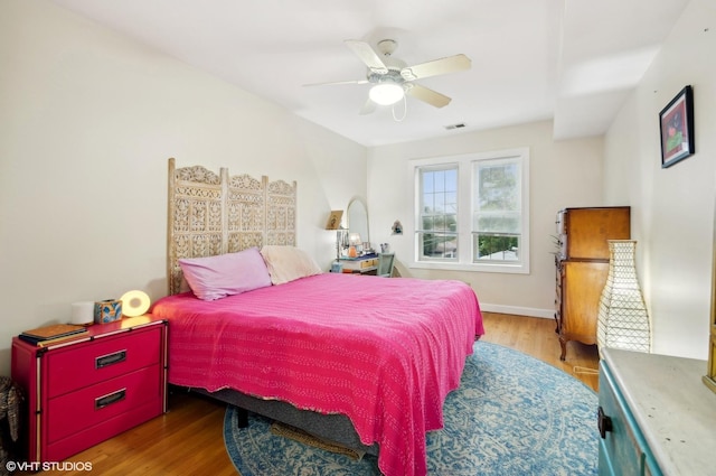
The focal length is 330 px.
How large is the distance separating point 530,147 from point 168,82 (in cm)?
426

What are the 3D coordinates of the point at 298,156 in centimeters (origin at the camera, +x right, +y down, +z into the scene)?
(-75, -103, 417)

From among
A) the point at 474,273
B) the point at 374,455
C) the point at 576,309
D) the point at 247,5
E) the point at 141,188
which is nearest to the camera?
the point at 374,455

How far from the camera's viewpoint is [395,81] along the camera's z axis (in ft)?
8.18

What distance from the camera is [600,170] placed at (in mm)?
4113

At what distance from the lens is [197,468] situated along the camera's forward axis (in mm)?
1721

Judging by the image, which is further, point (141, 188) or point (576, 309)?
point (576, 309)

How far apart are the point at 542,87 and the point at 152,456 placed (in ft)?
14.0

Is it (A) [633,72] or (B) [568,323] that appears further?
(B) [568,323]

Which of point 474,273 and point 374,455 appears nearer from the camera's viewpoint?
point 374,455

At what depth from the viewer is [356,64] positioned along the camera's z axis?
2.83m

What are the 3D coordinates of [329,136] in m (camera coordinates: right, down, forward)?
(-0.41, -1.47, 4.76)

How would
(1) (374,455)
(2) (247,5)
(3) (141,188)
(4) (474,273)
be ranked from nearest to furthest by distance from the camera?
(1) (374,455) → (2) (247,5) → (3) (141,188) → (4) (474,273)

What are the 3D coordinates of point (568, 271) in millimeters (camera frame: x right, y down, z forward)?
(1990, 317, 3121)

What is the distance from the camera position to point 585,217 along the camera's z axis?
10.3 feet

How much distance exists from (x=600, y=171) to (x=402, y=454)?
168 inches

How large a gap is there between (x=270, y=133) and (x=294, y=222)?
1062 millimetres

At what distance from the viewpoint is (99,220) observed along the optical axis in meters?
2.31

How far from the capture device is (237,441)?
6.38ft

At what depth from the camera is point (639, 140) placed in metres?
2.64

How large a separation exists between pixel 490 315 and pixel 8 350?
188 inches

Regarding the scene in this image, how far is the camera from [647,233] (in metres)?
2.47

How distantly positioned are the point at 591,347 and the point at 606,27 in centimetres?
298
